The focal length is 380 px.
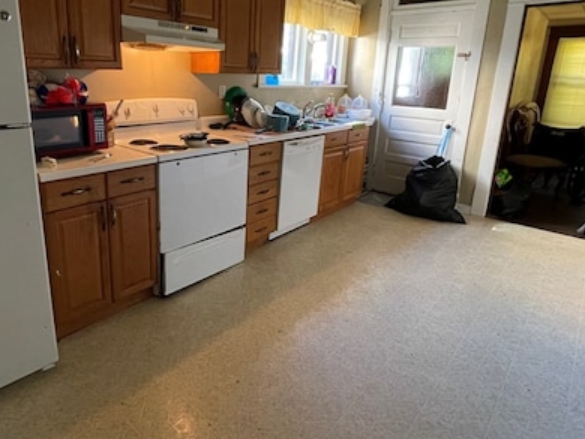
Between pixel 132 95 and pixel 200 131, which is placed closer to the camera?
pixel 132 95

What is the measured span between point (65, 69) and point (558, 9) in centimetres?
596

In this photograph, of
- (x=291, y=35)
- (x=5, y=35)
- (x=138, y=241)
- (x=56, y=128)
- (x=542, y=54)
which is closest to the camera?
(x=5, y=35)

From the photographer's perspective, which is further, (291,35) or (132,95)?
(291,35)

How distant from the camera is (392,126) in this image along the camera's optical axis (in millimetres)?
4404

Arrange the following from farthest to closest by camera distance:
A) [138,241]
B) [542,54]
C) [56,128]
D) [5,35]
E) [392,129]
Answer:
[542,54], [392,129], [138,241], [56,128], [5,35]

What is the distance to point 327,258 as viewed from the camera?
10.1 ft

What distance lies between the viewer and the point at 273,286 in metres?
2.62

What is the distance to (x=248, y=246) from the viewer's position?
9.76ft

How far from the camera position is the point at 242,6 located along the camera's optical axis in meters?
2.61

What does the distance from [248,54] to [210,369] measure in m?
2.19

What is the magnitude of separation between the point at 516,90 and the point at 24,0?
5386mm

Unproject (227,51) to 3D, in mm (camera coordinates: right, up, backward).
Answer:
(-486, 1236, -2628)

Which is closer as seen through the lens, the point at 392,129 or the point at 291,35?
the point at 291,35

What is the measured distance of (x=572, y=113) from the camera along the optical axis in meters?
5.92

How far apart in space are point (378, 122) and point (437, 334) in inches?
109

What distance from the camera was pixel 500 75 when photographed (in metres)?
3.69

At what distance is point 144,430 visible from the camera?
156 centimetres

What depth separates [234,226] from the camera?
106 inches

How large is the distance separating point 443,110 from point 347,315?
268cm

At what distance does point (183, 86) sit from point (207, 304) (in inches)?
63.3

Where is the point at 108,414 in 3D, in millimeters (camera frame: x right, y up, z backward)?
(-767, -791, -1601)

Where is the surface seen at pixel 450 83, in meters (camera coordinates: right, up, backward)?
(1.57, 1.40, -3.96)
